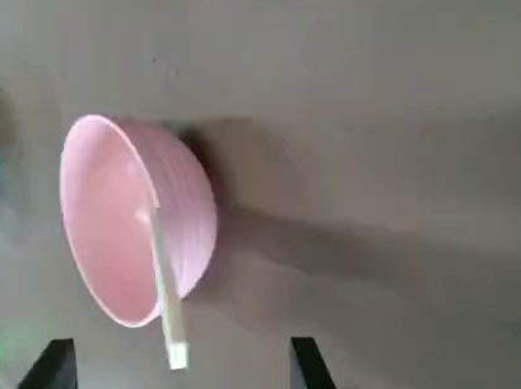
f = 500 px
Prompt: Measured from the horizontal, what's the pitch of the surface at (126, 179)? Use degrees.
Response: 48°

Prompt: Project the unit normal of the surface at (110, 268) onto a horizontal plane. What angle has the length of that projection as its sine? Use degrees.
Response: 65°

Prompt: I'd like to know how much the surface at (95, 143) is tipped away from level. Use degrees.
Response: 68°

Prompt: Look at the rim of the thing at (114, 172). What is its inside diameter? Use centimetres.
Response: 11.3 cm

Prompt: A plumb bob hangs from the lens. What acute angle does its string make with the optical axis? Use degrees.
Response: 47°

